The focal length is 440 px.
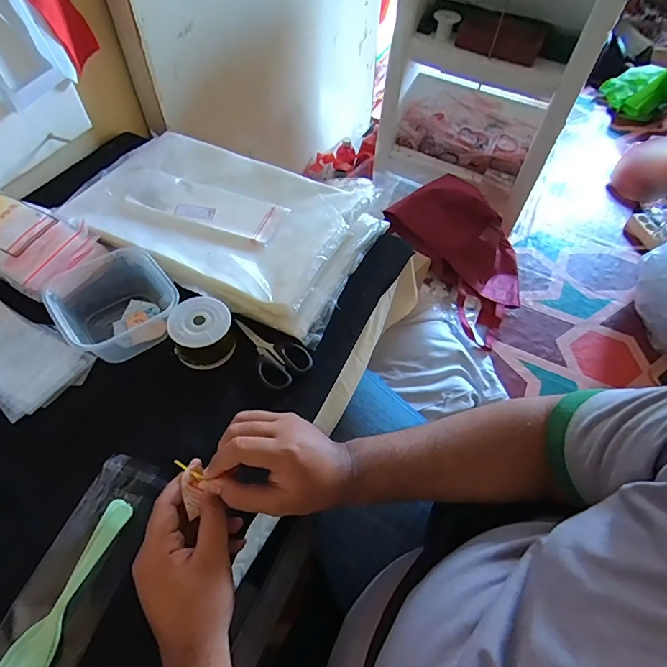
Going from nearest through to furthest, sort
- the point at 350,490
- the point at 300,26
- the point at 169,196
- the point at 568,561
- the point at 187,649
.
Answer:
1. the point at 568,561
2. the point at 187,649
3. the point at 350,490
4. the point at 169,196
5. the point at 300,26

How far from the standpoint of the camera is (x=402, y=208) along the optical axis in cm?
121.1

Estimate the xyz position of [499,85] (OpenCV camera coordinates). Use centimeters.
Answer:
(45.6, -68.2, 120.3)

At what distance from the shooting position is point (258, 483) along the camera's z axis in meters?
0.368

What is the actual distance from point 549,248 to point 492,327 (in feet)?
1.592

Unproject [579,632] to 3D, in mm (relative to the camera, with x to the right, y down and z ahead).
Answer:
(130, 158, 231)

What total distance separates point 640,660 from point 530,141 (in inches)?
52.80

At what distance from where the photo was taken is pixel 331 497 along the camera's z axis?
0.380 metres

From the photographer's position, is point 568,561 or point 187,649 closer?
point 568,561

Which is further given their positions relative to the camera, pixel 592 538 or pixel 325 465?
pixel 325 465

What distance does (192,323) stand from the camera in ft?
1.564

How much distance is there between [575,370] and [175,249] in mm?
1083

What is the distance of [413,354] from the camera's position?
106.2 cm

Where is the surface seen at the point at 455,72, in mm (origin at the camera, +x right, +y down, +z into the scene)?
(344, -737, 1233)

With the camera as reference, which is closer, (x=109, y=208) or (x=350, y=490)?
(x=350, y=490)

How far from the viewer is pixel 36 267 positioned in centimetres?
50.4

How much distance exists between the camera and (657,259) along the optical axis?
4.034 ft

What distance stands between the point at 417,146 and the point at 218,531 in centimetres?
131.9

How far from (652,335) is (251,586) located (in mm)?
1251

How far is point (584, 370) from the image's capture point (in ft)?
3.889

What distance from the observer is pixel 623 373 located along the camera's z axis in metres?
1.185

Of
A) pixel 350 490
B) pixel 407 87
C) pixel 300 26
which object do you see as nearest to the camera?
pixel 350 490

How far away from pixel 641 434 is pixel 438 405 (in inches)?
29.48
